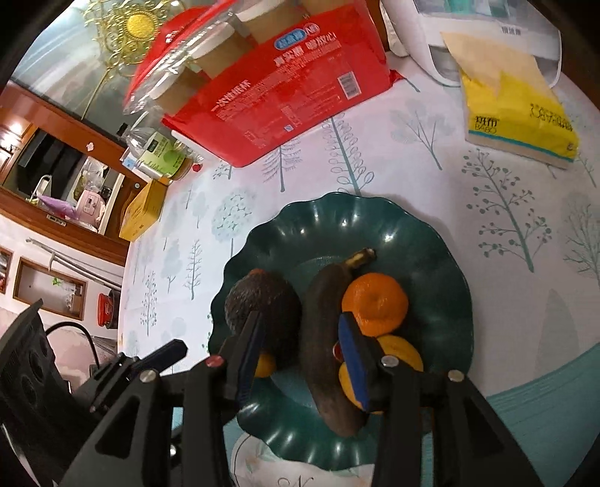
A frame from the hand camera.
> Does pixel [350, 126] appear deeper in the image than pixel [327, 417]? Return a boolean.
true
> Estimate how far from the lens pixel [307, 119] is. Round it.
about 0.26 m
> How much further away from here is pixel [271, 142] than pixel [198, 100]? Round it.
about 0.10 m
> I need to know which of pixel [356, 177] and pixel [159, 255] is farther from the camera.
pixel [159, 255]
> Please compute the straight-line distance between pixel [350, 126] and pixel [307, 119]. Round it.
about 0.06 m
